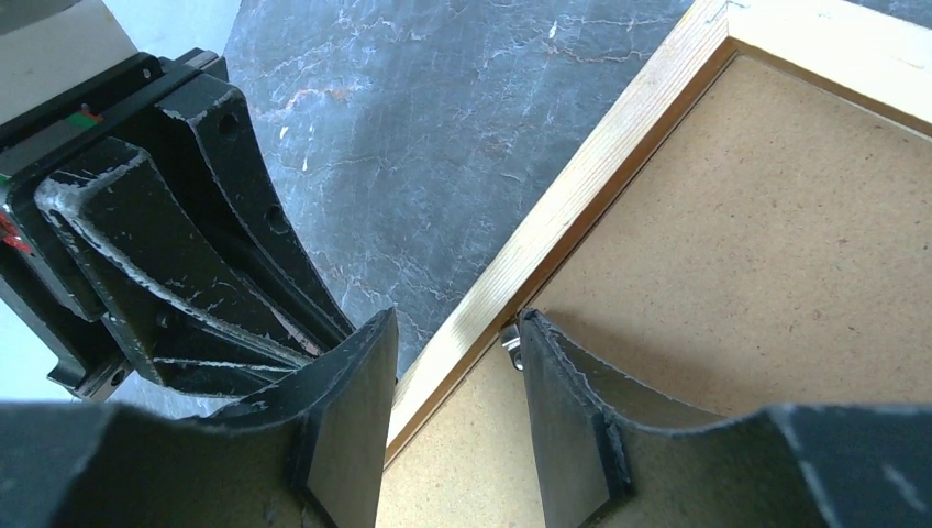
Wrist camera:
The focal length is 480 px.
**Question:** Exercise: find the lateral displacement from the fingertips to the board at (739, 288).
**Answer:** right 6.9 centimetres

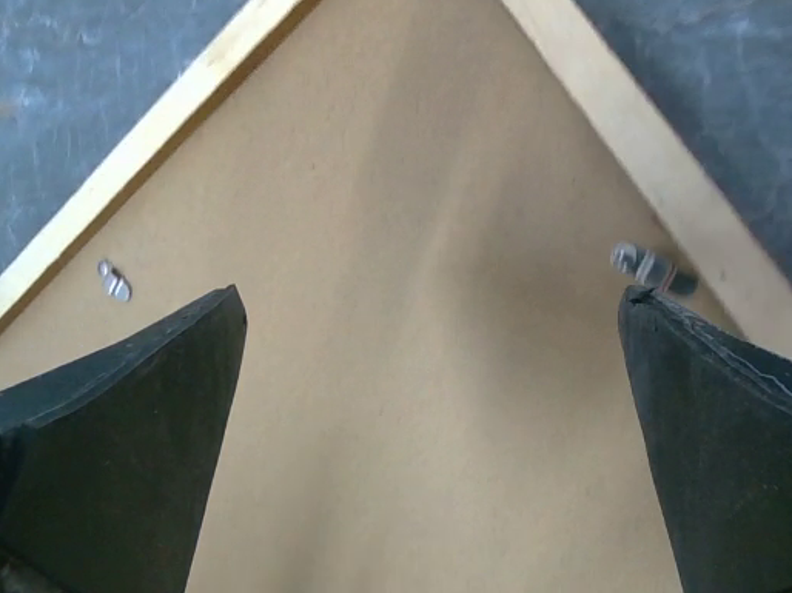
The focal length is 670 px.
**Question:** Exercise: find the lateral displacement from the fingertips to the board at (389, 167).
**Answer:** left 1.4 centimetres

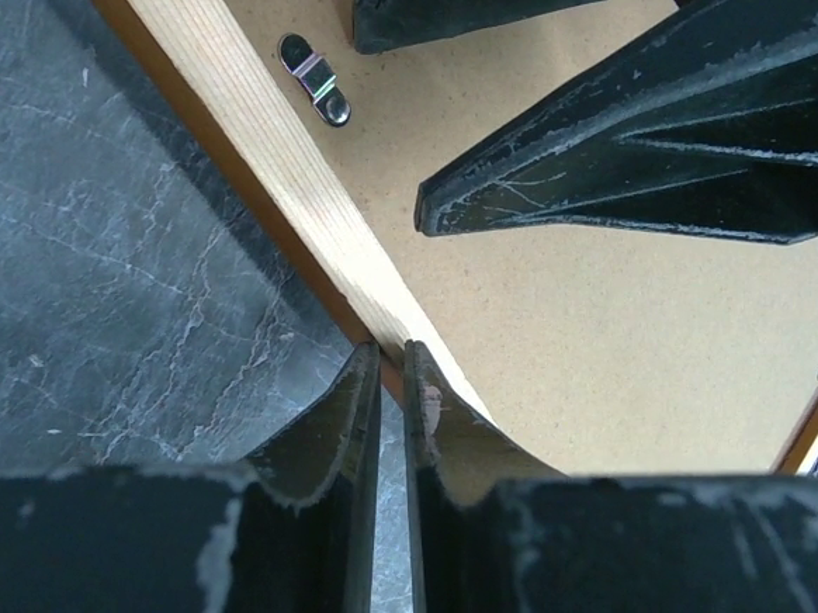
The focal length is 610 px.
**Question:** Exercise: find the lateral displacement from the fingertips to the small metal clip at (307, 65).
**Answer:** left 1.8 centimetres

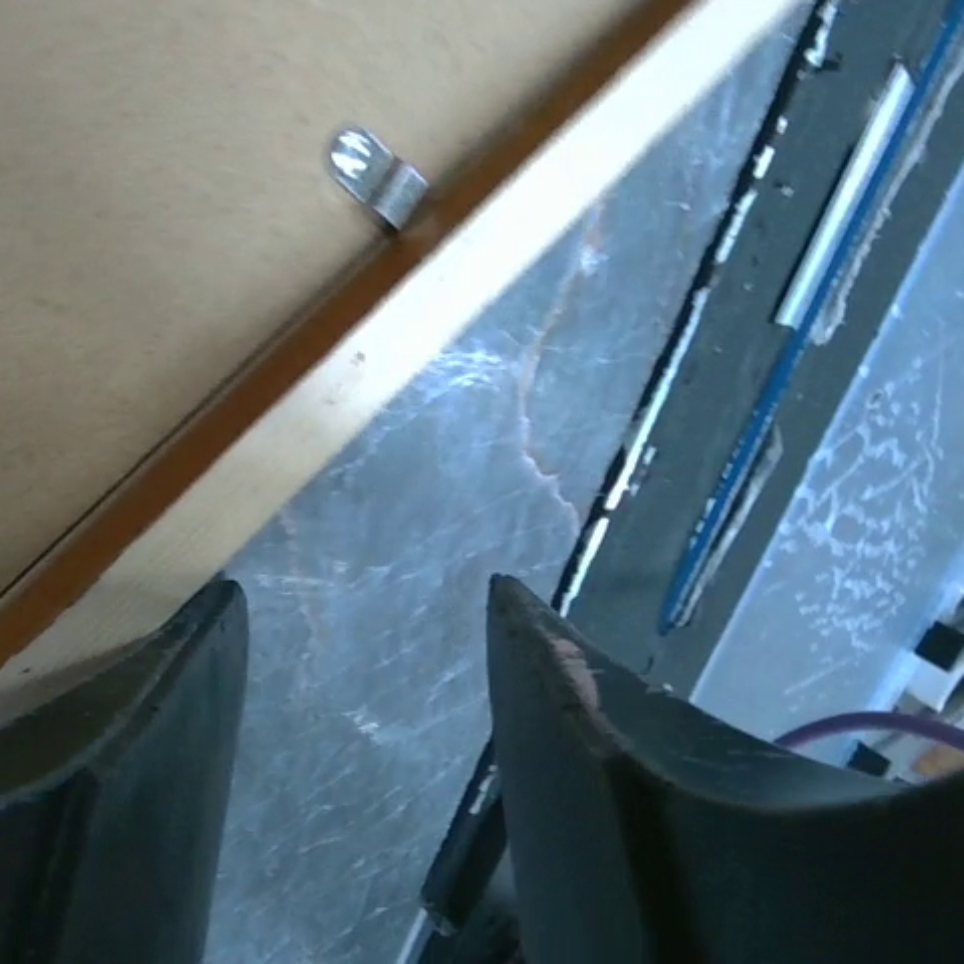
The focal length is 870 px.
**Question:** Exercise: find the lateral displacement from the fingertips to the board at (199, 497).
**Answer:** left 2.4 centimetres

